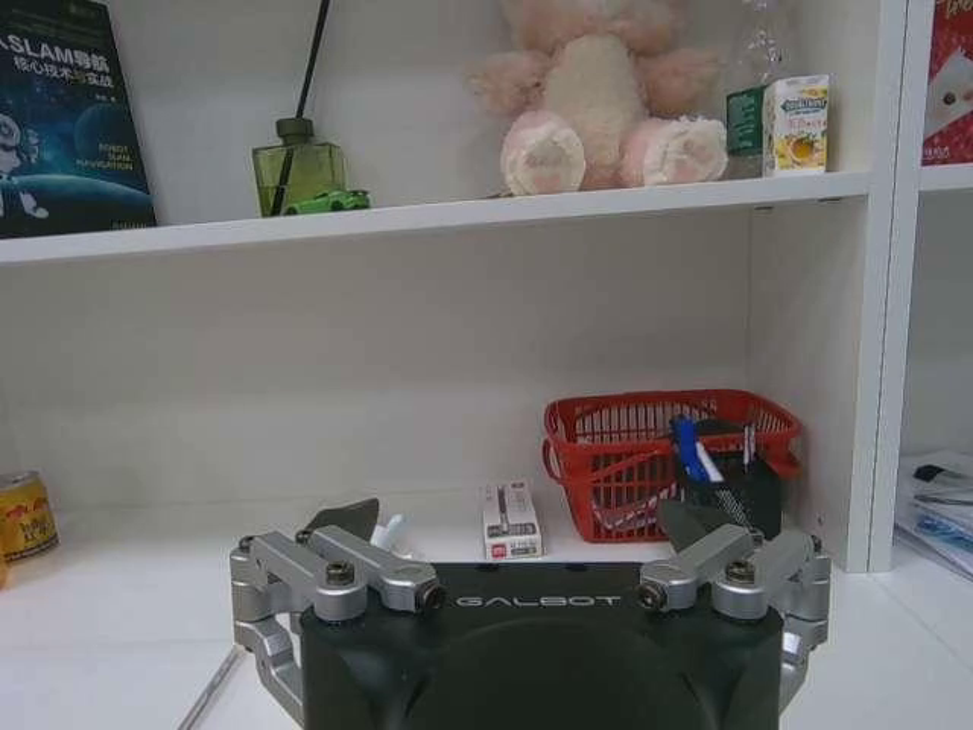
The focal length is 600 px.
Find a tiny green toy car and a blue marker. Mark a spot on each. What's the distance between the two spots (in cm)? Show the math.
Tiny green toy car: at (327, 203), depth ≈ 53.0 cm
Blue marker: at (687, 450), depth ≈ 53.1 cm
Difference across the image ≈ 38.8 cm
Depth difference = 53.1 - 53.0 = 0.1 cm
Total distance = √(difference across the image² + depth difference²) = √(38.8² + 0.1²) = 38.8 cm
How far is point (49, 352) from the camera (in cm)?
76.3
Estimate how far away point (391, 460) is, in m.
0.774
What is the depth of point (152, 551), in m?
0.672
